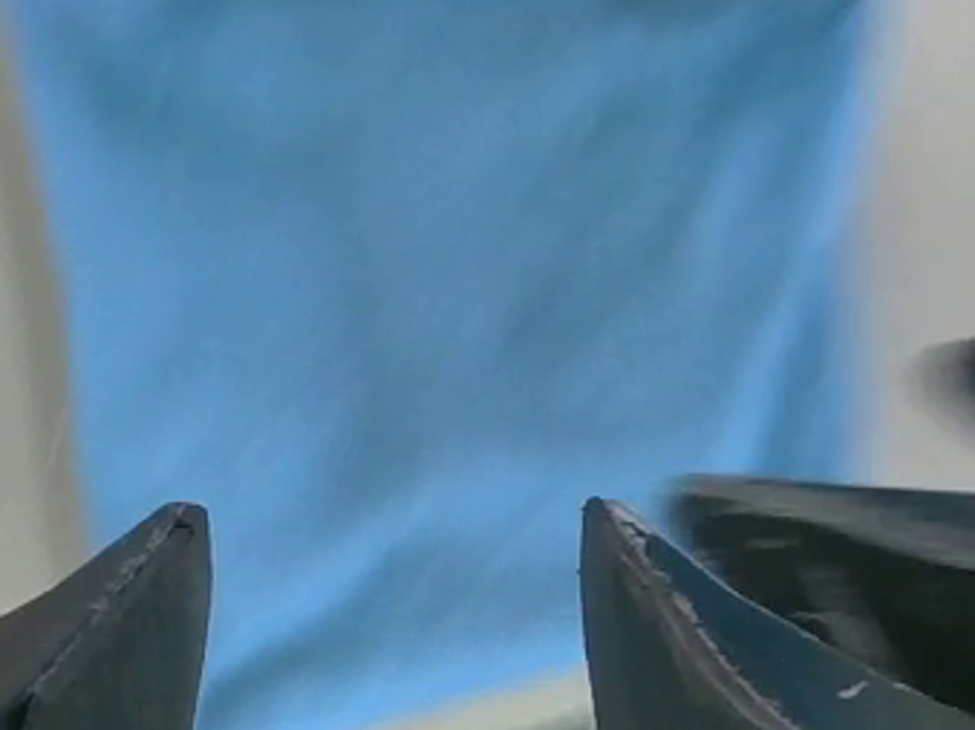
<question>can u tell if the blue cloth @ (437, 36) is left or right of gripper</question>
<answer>Right</answer>
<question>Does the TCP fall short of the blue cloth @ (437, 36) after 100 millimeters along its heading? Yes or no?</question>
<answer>Yes</answer>
